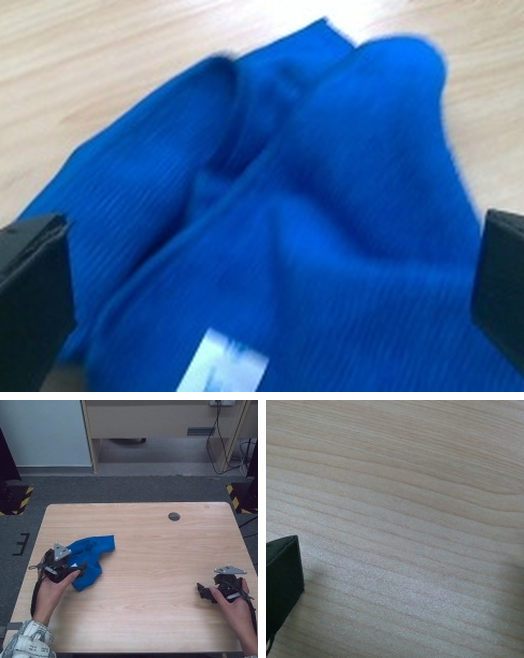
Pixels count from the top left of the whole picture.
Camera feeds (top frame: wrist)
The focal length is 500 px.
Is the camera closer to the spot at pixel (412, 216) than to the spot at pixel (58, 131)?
Yes

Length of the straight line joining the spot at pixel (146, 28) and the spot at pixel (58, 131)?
Estimated: 8 cm.

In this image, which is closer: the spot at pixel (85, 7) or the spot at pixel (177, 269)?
The spot at pixel (177, 269), I think.

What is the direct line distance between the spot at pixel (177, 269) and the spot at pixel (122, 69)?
Roughly 13 cm.

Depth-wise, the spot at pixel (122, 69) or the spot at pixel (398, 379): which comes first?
That's the spot at pixel (398, 379).

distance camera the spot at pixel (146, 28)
About 27 cm.

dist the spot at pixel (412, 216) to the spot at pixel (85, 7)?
Roughly 23 cm.

